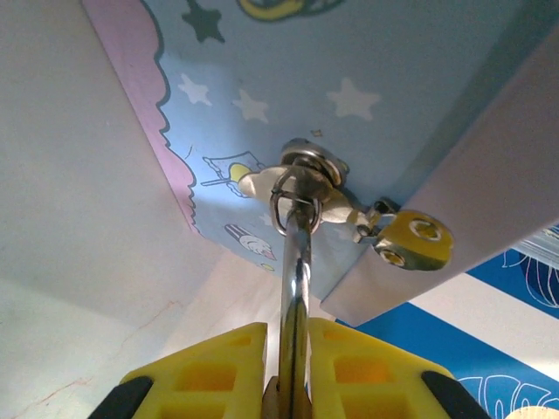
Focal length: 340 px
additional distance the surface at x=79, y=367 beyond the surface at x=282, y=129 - 4.4 cm
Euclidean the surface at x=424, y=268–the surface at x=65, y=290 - 8.5 cm
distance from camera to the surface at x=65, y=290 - 8.4 cm
